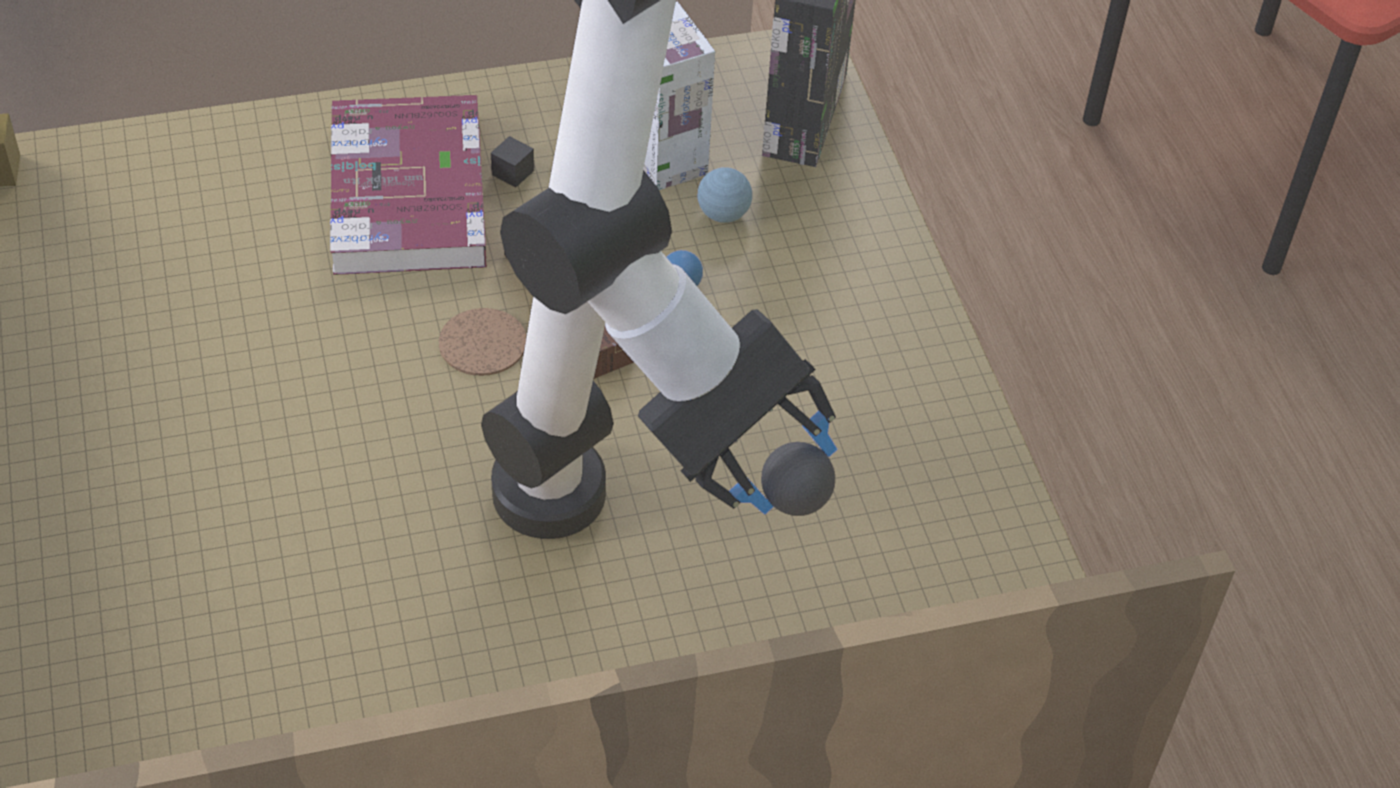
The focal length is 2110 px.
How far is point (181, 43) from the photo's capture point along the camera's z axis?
262.2cm

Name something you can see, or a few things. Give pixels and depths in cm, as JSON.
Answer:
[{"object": "book", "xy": [406, 185], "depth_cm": 216.4}, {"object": "coaster", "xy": [482, 341], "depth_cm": 206.8}]

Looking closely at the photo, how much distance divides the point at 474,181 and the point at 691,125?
23.0 cm

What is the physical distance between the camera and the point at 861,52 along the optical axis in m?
3.333

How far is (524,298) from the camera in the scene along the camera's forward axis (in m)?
2.113

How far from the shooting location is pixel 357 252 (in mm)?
2105

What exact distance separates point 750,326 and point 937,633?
0.277 metres

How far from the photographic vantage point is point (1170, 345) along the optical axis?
295.5 cm

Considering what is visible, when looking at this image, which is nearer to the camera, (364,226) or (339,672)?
(339,672)

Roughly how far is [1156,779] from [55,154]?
1.438 m

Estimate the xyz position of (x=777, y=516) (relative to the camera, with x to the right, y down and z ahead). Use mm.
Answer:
(72, 113, 1949)

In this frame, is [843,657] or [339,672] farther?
[339,672]

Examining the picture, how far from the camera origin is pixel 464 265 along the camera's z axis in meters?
2.135

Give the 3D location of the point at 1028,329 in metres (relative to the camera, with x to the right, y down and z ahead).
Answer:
(0.461, -0.090, 2.964)

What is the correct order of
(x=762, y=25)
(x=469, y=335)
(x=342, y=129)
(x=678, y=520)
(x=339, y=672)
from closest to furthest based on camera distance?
(x=339, y=672), (x=678, y=520), (x=469, y=335), (x=342, y=129), (x=762, y=25)

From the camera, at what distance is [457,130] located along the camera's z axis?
222.0cm

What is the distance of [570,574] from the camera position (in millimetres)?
1898

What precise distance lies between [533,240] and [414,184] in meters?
0.782
